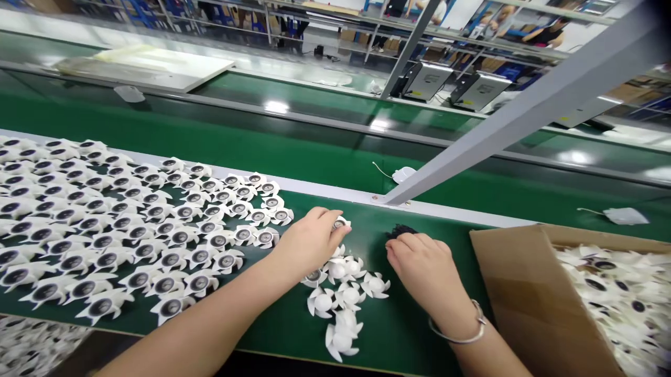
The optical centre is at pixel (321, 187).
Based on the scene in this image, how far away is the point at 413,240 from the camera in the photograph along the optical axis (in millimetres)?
251

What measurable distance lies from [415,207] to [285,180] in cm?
29.1

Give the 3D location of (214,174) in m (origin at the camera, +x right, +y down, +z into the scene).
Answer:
(-0.228, -0.036, 0.346)

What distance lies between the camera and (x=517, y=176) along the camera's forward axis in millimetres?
1076

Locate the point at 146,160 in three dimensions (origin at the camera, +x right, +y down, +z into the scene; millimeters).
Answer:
(-354, -70, 327)

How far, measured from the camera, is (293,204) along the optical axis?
1.098 ft

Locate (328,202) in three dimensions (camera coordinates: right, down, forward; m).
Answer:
(0.016, 0.043, 0.348)

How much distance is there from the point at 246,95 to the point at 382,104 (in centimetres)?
57.9

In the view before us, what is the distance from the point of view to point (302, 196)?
0.343 m

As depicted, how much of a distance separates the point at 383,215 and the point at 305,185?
18.9 cm

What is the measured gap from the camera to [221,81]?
621mm

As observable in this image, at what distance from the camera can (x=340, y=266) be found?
24.9 cm

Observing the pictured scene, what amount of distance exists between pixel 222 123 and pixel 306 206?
18.83 inches

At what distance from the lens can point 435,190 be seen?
4.182 feet

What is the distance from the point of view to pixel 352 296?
0.241m

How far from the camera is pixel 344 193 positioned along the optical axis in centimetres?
35.2

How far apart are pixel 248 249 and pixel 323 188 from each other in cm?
20.0
